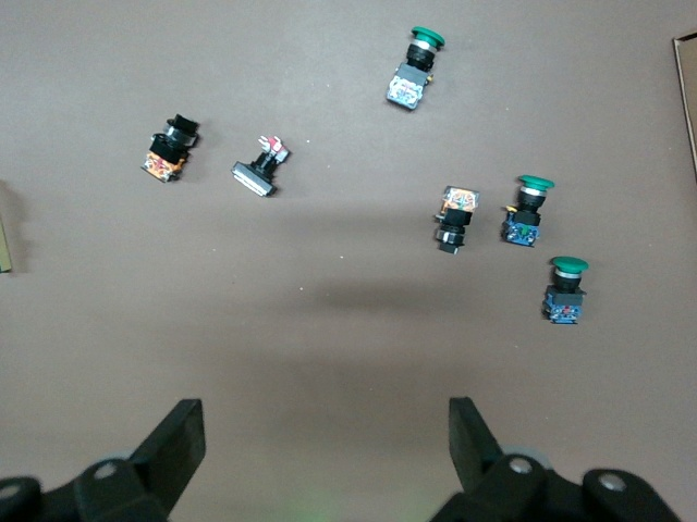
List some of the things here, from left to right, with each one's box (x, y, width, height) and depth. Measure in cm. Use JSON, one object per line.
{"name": "green push button switch", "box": [412, 26, 33, 24], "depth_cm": 43.8}
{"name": "green push button switch", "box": [519, 175, 36, 16], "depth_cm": 47.4}
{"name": "green push button switch", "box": [552, 257, 37, 17], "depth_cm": 50.0}

